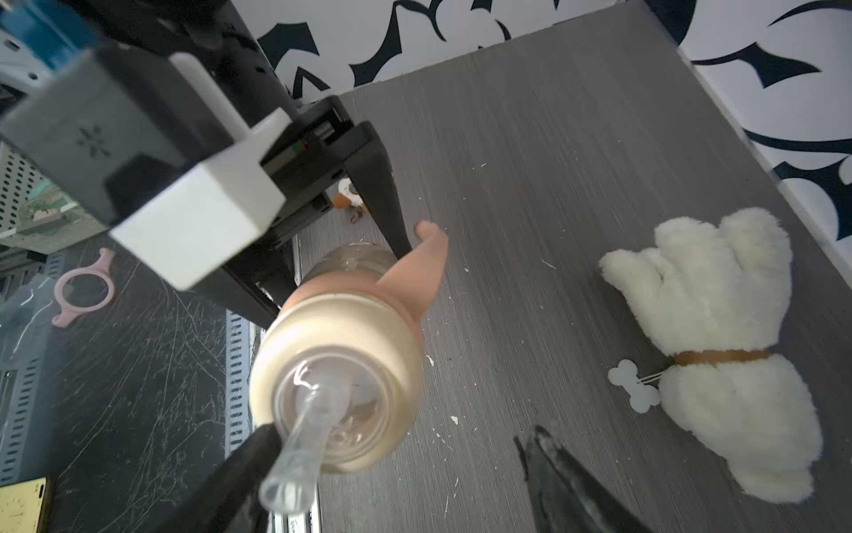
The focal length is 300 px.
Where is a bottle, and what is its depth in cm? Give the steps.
Position in the image: (335, 383)
Edges: (259, 349), (422, 379)
Span in the image = sqrt((422 - 259)^2 + (379 - 349)^2) = 166 px
Real span ≈ 5.3 cm
Depth = focal length * real span / span in the image = 300 * 5.3 / 166 = 9.6 cm
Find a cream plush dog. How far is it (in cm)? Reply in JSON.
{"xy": [705, 287], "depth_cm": 29.3}
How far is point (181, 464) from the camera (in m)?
0.42
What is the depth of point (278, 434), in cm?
9.1
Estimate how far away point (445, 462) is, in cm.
37.3
